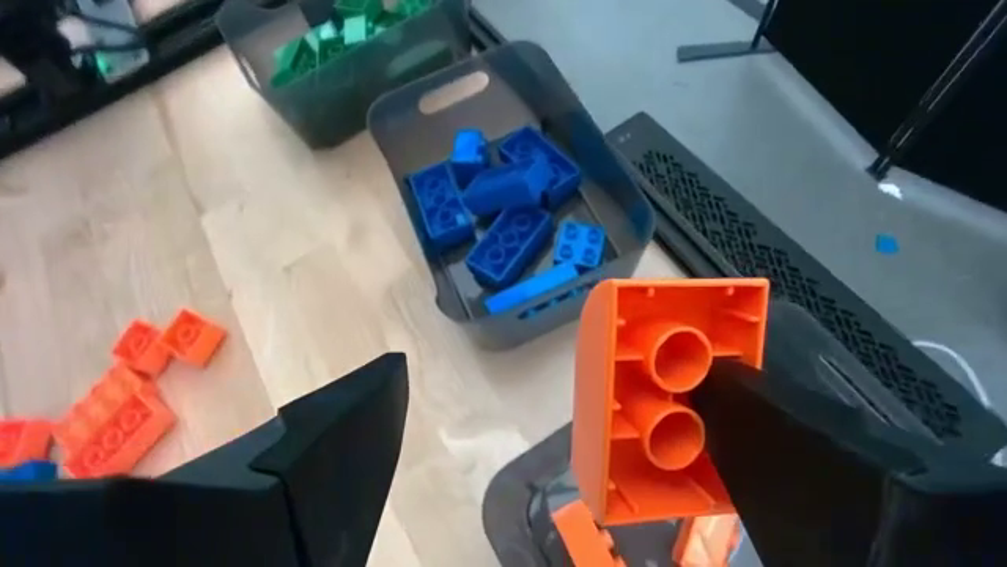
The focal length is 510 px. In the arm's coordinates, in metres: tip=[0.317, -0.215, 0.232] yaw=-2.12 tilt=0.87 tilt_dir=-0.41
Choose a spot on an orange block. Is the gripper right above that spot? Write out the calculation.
Orange block: pixel (669, 400)
Where the gripper would land: (562, 386)
Error right in the image ≈ 0.022 m
Error up in the image ≈ -0.008 m
Image right, in the arm's axes = (cos(yaw), sin(yaw)) = (cos(-2.12), sin(-2.12)) = (-0.522, -0.853)
Image up, in the arm's axes = (-sin(yaw), cos(yaw)) = (0.853, -0.522)
Move = error right × image right + error up × image up = 0.022 × (-0.522, -0.853) + (-0.008) × (0.853, -0.522) = (-0.018, -0.015) m
Target = tip + move = (0.317, -0.215) + (-0.018, -0.015) = (0.299, -0.230) m
Length of the move = √((-0.018)² + (-0.015)²) = 0.023 m
Lined up (within 0.02 m)? 0.023 ≥ 0.02, so no
